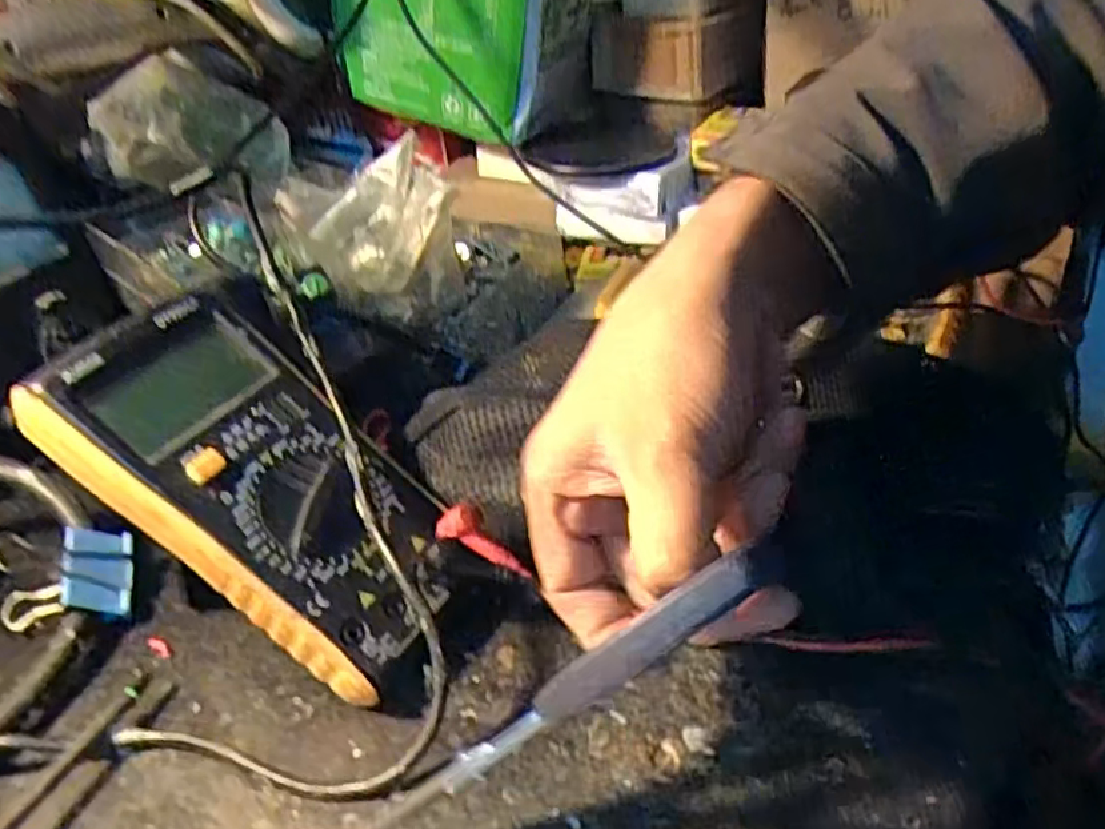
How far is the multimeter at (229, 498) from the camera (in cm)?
32.3
